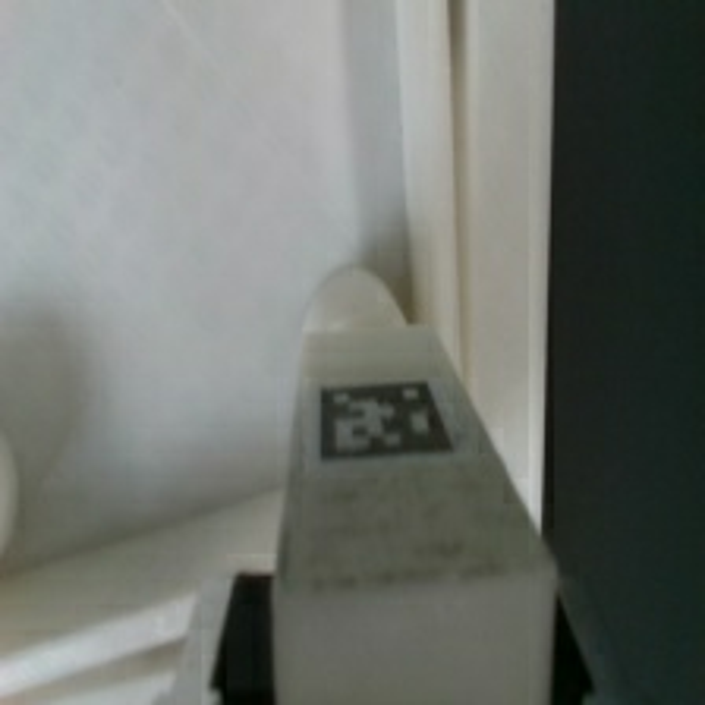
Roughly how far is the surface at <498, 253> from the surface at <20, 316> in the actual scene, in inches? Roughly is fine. 5 inches
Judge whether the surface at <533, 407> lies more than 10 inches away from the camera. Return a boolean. false
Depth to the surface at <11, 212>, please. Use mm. 129 millimeters
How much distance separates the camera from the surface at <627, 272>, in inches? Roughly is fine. 6 inches
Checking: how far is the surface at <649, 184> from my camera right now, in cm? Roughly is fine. 15 centimeters
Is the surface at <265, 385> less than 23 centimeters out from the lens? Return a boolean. true
